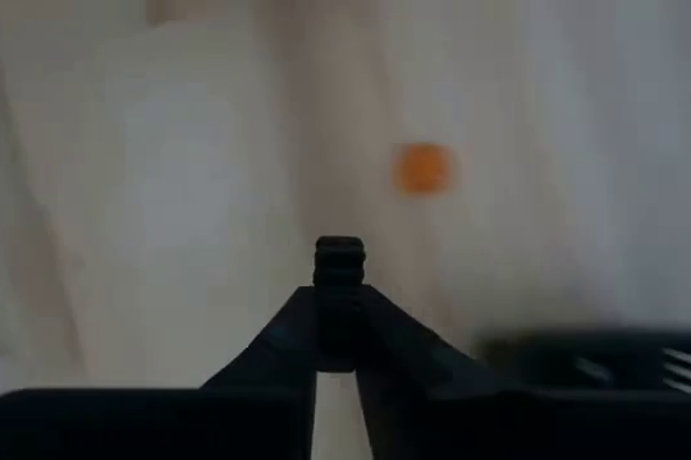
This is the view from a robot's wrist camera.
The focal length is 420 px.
The side-to-side move that centers the gripper on the small black trinket at <628, 362> is 14.3 cm to the right.
Looking down the gripper's axis, the fingertips are behind the small black trinket at <628, 362> by 6.1 cm.
The gripper's vertical error to the small black trinket at <628, 362>, expressed in its own frame, is 6.7 cm down.
